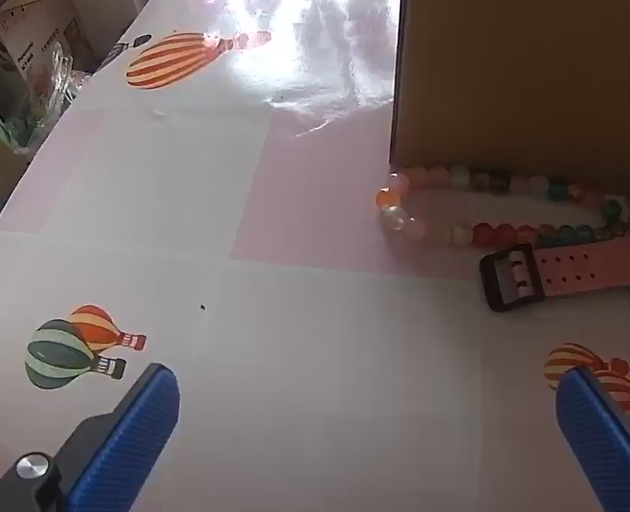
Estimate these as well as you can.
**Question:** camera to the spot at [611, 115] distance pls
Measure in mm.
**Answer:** I'd say 141 millimeters.

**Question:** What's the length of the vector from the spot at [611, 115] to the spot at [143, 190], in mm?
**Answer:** Just about 199 millimeters.

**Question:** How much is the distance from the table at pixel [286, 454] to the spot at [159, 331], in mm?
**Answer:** Approximately 65 millimeters.

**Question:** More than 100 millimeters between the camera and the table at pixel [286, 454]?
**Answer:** Yep

